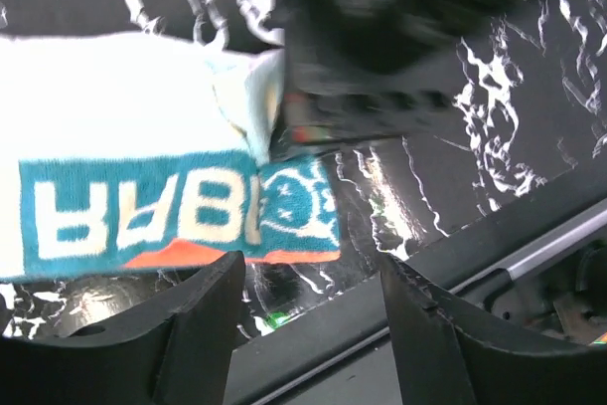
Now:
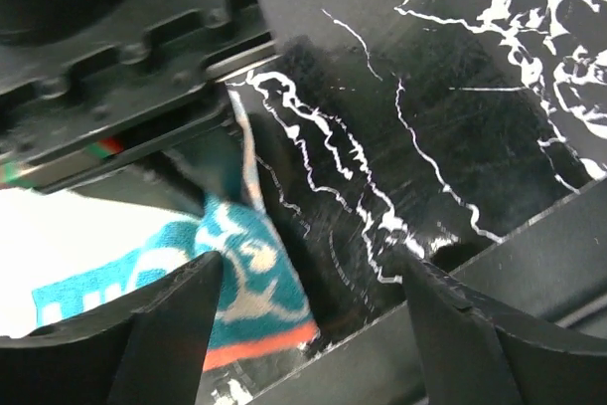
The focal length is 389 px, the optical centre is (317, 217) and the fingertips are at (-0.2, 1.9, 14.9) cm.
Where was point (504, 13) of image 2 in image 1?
[467, 101]
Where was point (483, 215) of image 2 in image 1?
[440, 219]
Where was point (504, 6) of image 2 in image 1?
[468, 96]
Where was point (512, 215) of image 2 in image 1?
[454, 222]
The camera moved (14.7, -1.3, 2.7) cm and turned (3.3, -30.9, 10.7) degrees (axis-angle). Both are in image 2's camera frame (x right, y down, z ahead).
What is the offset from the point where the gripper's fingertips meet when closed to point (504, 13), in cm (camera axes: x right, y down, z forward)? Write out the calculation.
Match in image 1: (467, 101)
Lens distortion: small
Corrected for the turn = (467, 101) rotated by (-3.3, 30.9, -10.7) degrees = (761, 14)
Shift in x = 761 - 504 = 257 px
Pixels from centre = 761 - 317 = 444 px
Depth = (focal length · move right - pixels from centre · move ahead) / shift = (389 · 14.7 - 444 · 2.7) / 257 = (5718.3 - 1198.8) / 257 = 4519.5 / 257 = 17.6 cm
Right of the camera ≈ 8.6 cm
Down from the camera ≈ -9.4 cm
From the fingertips = (right, down, depth) - fingertips = (8.6, -9.4, 17.6) - (-0.2, 1.9, 14.9) = (8.8, -11.3, 2.7) cm
Between the fingers? no
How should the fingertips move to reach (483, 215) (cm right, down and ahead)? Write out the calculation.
Match in image 1: (440, 219)
Lens distortion: small
Corrected for the turn = (440, 219) rotated by (-3.3, 30.9, -10.7) degrees = (754, 189)
Shift in x = 754 - 483 = 271 px
Pixels from centre = 754 - 317 = 437 px
Depth = (focal length · move right - pixels from centre · move ahead) / shift = (389 · 14.7 - 437 · 2.7) / 271 = (5718.3 - 1179.9) / 271 = 4538.4 / 271 = 16.7 cm
Right of the camera = (x - centre x) · depth / focal length = (483 - 317) · 16.7 / 389 = 7.1 cm
Down from the camera = (y - centre y) · depth / focal length = (215 - 217) · 16.7 / 389 = -0.1 cm
From the fingertips = (right, down, depth) - fingertips = (7.1, -0.1, 16.7) - (-0.2, 1.9, 14.9) = (7.3, -2.0, 1.8) cm
Between the fingers? no
